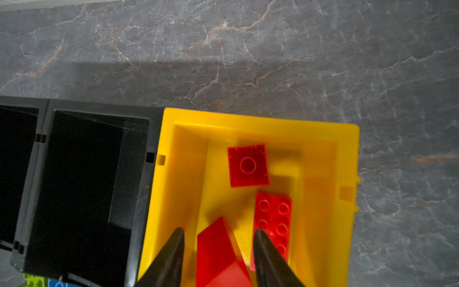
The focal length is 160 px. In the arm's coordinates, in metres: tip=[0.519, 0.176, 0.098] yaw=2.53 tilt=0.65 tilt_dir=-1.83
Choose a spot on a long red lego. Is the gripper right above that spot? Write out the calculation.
Long red lego: pixel (273, 218)
Where the gripper would land: (236, 205)
Error right in the image ≈ 0.036 m
Error up in the image ≈ -0.004 m
Image right, in the arm's axes = (cos(yaw), sin(yaw)) = (cos(2.53), sin(2.53)) = (-0.819, 0.574)
Image up, in the arm's axes = (-sin(yaw), cos(yaw)) = (-0.574, -0.819)
Move = error right · image right + error up · image up = 0.036 · (-0.819, 0.574) + (-0.004) · (-0.574, -0.819) = (-0.027, 0.024) m
Goal = tip + move = (0.519, 0.176) + (-0.027, 0.024) = (0.492, 0.200) m
Distance to move = √((-0.027)² + 0.024²) = 0.036 m
Lined up (within 0.02 m)? 0.036 ≥ 0.02, so no
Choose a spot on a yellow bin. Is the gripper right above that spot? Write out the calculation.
Yellow bin: pixel (248, 119)
Where the gripper would land: (236, 205)
Error right in the image ≈ 0.019 m
Error up in the image ≈ 0.065 m
Image right, in the arm's axes = (cos(yaw), sin(yaw)) = (cos(2.53), sin(2.53)) = (-0.819, 0.574)
Image up, in the arm's axes = (-sin(yaw), cos(yaw)) = (-0.574, -0.819)
Move = error right · image right + error up · image up = 0.019 · (-0.819, 0.574) + 0.065 · (-0.574, -0.819) = (-0.053, -0.042) m
Goal = tip + move = (0.519, 0.176) + (-0.053, -0.042) = (0.466, 0.134) m
Distance to move = √((-0.053)² + (-0.042)²) = 0.068 m
Lined up (within 0.02 m)? 0.068 ≥ 0.02, so no
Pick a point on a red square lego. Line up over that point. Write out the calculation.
Red square lego: pixel (248, 165)
Where the gripper would land: (236, 205)
Error right in the image ≈ 0.016 m
Error up in the image ≈ 0.038 m
Image right, in the arm's axes = (cos(yaw), sin(yaw)) = (cos(2.53), sin(2.53)) = (-0.819, 0.574)
Image up, in the arm's axes = (-sin(yaw), cos(yaw)) = (-0.574, -0.819)
Move = error right · image right + error up · image up = 0.016 · (-0.819, 0.574) + 0.038 · (-0.574, -0.819) = (-0.035, -0.022) m
Goal = tip + move = (0.519, 0.176) + (-0.035, -0.022) = (0.484, 0.154) m
Distance to move = √((-0.035)² + (-0.022)²) = 0.041 m
Lined up to begin with (within 0.02 m)? 0.041 ≥ 0.02, so no
